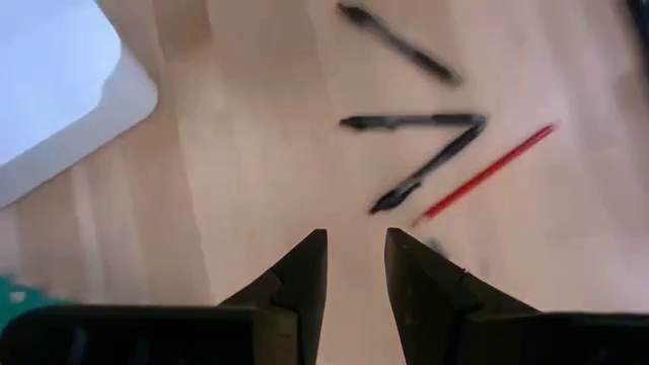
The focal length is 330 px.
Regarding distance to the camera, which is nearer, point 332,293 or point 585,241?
point 332,293

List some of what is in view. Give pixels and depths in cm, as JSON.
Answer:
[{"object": "pens", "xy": [411, 122], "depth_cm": 30.7}, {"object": "pencil", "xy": [487, 172], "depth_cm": 30.7}]

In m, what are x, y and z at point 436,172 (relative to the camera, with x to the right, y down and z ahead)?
(0.101, -0.012, 0.304)

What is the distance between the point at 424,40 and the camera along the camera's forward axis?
32.1 centimetres

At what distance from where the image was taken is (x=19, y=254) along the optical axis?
0.864 feet

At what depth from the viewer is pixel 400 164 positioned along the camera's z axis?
0.302 m

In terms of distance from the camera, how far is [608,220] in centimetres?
31.3

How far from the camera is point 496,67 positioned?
1.064 feet

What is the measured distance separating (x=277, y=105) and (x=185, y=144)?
0.289 ft

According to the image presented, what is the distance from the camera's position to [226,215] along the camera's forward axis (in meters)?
0.283

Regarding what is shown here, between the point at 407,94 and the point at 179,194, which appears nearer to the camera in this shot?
the point at 179,194

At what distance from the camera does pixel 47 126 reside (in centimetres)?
27.5

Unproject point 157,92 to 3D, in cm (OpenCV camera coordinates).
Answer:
(-15.1, -8.3, 29.0)

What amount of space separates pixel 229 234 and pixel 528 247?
0.272m

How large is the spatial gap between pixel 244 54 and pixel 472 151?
23.1 centimetres

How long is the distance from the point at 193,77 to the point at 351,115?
147 millimetres

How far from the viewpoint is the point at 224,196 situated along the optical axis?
0.284 metres
